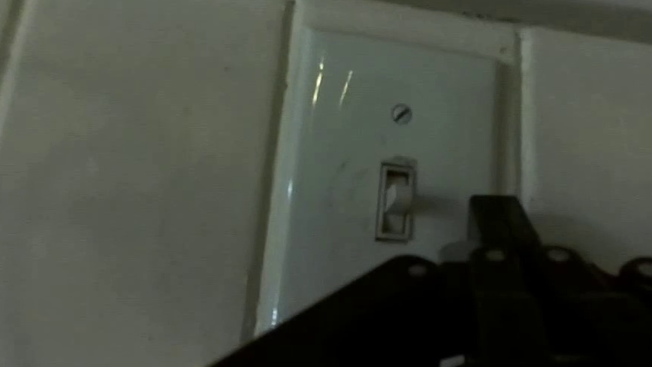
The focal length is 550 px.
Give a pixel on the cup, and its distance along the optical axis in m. I'd need a view that shows the cup, and this one doesn't.
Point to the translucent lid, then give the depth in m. I'd need a view that shows the translucent lid, and this one doesn't.
If you stretched a string from the switch seen at (387, 89) straight to the spot at pixel (206, 146), how long would it be? 0.061 m
